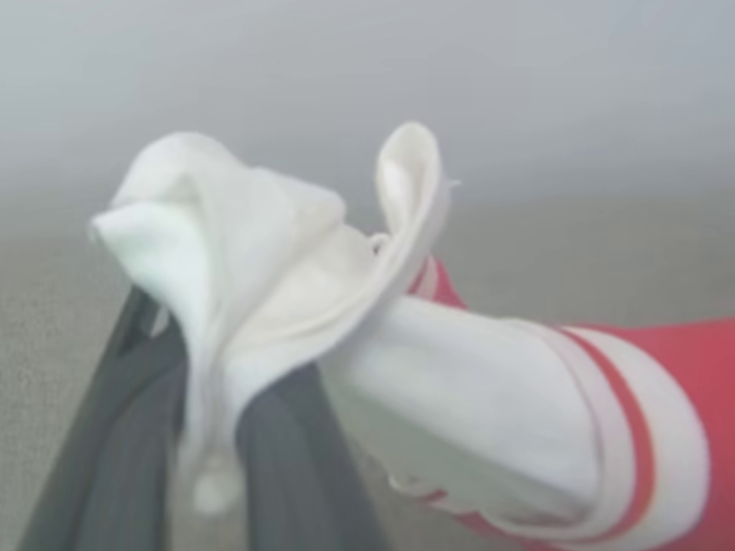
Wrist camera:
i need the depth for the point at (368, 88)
58.2 cm.
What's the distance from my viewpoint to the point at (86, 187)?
56.4 cm.
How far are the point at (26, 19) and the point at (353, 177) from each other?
31.2 cm.
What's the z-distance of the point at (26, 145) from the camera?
52.1 cm.
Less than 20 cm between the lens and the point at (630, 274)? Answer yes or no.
No.
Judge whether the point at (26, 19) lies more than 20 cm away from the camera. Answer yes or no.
Yes.
